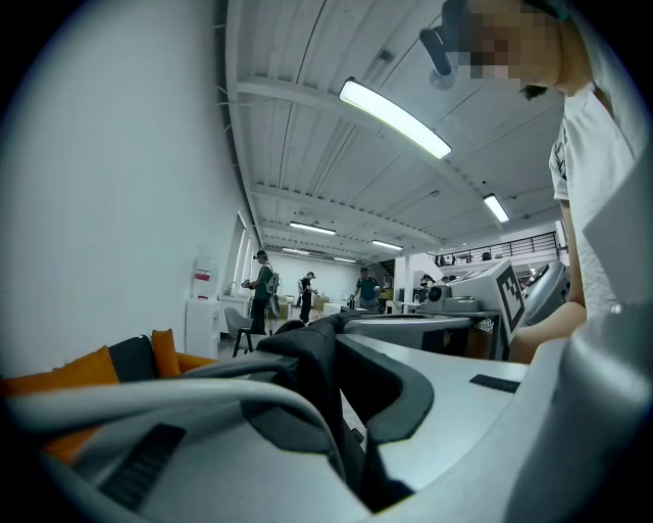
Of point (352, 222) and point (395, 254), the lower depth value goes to point (352, 222).
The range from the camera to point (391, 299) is 4.61 m.
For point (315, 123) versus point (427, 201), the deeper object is point (427, 201).
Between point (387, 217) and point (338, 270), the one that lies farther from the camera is point (338, 270).
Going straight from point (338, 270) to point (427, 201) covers 3.03 m.
